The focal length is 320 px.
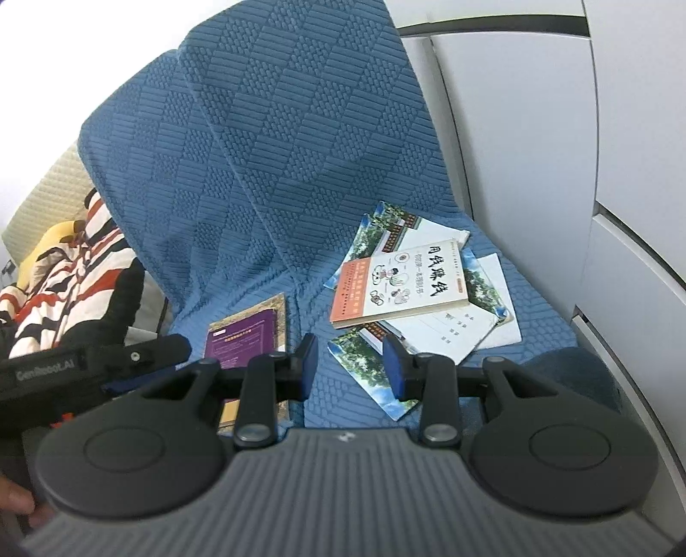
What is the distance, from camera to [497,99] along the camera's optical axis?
424 mm

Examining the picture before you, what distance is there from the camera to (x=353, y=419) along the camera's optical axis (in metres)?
0.377

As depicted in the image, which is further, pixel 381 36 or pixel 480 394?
pixel 381 36

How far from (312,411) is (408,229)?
0.375 m

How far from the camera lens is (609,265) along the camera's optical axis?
33.7cm

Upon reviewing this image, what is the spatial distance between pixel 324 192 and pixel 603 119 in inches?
18.43

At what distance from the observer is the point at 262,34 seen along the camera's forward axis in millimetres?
410

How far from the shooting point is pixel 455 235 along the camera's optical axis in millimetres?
562

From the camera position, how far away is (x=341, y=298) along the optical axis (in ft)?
1.731

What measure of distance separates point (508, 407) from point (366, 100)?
0.532 metres

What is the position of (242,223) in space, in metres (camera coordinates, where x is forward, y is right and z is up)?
(0.626, -0.218, 0.085)

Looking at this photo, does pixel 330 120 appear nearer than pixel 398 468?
No

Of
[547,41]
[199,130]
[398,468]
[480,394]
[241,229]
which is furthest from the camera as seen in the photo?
[241,229]

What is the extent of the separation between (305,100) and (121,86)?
40.3cm

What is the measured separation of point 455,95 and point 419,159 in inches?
6.18

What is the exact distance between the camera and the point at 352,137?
0.524 metres

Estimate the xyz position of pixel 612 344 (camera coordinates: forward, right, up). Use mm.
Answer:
(369, 421, -128)

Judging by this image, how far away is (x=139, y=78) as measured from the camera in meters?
0.446

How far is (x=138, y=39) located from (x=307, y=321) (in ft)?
5.178

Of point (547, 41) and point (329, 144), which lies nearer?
point (547, 41)

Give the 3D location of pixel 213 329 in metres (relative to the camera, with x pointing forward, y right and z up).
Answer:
(0.614, -0.284, -0.137)

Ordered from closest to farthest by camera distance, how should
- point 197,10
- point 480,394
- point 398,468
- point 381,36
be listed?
point 398,468 < point 480,394 < point 381,36 < point 197,10

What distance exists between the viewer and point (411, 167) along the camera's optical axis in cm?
56.7
